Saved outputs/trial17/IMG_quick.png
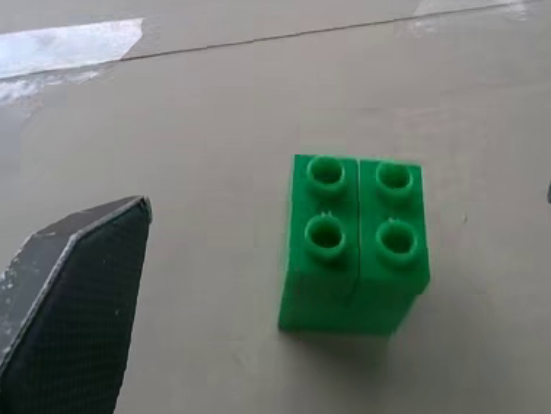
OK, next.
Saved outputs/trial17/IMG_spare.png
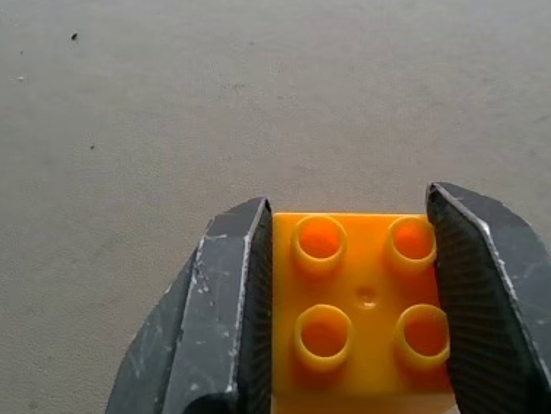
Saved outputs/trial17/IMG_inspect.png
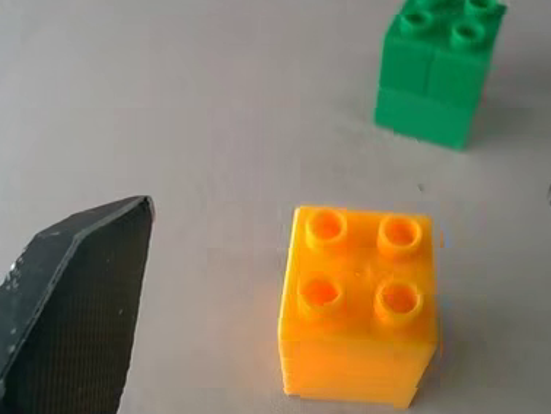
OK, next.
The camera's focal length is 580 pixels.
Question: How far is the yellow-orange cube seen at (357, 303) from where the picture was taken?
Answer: Its depth is about 11.3 cm.

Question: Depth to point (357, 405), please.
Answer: Estimated at 13.5 cm.

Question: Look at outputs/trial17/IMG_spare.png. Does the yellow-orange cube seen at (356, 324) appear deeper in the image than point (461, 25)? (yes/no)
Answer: No

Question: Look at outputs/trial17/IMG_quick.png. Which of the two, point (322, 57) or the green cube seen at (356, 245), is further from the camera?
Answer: Point (322, 57), by depth.

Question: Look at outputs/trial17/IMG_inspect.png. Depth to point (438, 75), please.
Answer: Around 16.7 cm.

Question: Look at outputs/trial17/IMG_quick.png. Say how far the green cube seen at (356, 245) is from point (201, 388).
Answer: It's about 5.0 cm.

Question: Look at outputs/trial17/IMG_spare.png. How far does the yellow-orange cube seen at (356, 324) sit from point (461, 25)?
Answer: Approximately 13.4 cm.

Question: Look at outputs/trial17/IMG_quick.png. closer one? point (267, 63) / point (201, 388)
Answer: Going with point (201, 388).

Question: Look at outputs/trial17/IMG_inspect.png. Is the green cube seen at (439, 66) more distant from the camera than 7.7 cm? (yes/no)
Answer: Yes

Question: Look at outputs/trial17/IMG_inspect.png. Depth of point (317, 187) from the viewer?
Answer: Estimated at 17.3 cm.

